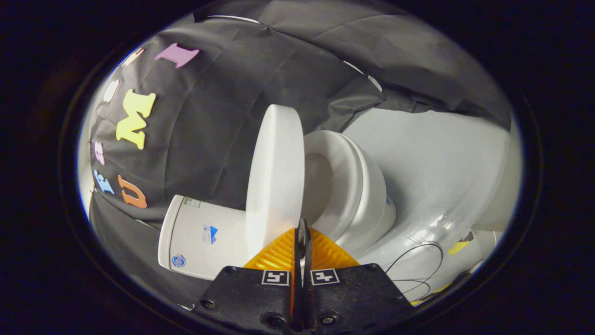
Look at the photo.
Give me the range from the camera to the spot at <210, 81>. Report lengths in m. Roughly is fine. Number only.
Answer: 0.54
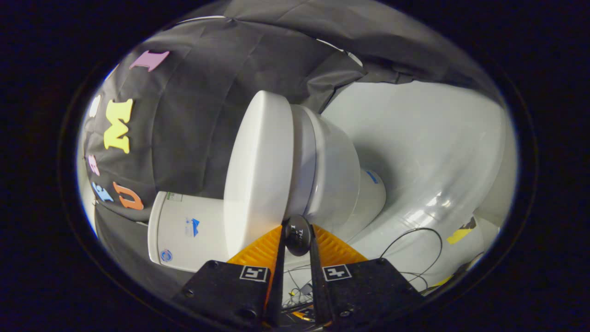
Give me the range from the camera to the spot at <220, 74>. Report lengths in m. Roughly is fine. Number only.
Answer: 0.53
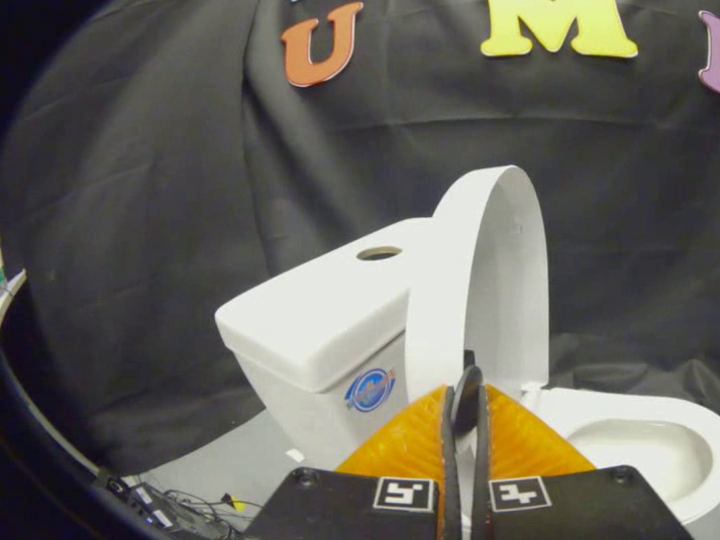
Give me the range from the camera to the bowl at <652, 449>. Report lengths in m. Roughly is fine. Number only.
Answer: 0.28
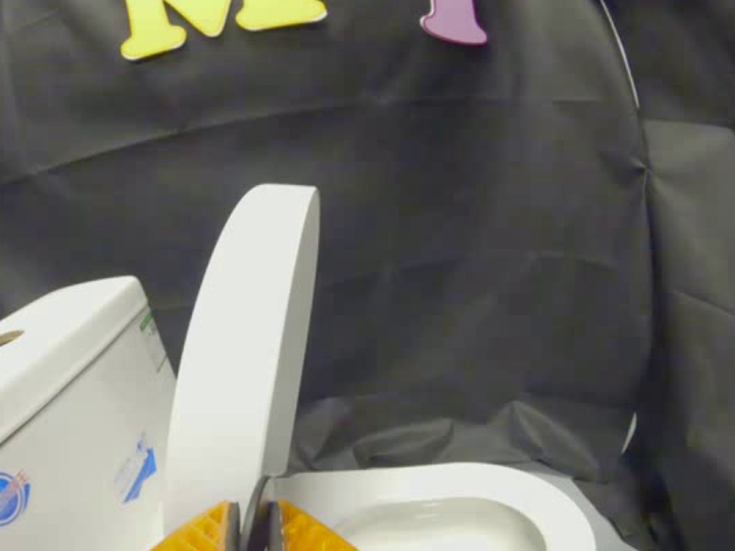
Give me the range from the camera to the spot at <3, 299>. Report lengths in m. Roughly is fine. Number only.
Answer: 0.79
